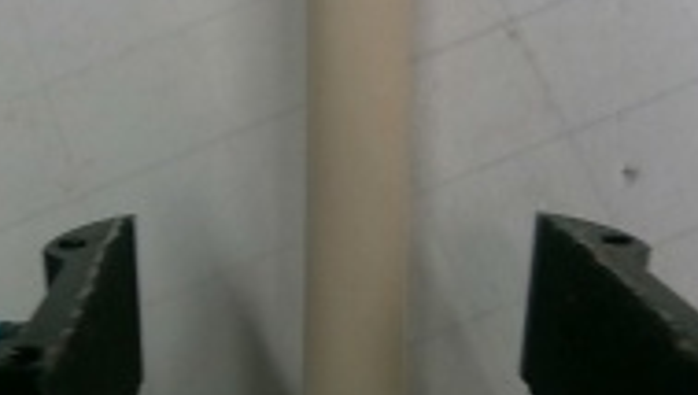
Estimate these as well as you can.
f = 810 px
Operator: How distant is the point at [356, 175] from the point at [249, 60]? Answer in cm. Number only.
Robot: 2.6
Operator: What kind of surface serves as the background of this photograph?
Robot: A pale, tile-like surface with thin lines
Operator: depth from camera for the point at [356, 175]
Answer in cm. Number only.
Robot: 11.6
Operator: Quick one: depth of the point at [249, 60]? Answer in cm. Number only.
Robot: 12.5
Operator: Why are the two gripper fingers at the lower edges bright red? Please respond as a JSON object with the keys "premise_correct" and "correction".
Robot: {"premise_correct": false, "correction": "The two gripper fingers are black or very dark, not bright red."}
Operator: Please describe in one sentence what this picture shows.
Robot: A plain beige rod-like object runs vertically through the view between two dark gripper fingers, against a light grey surface marked with thin lines.
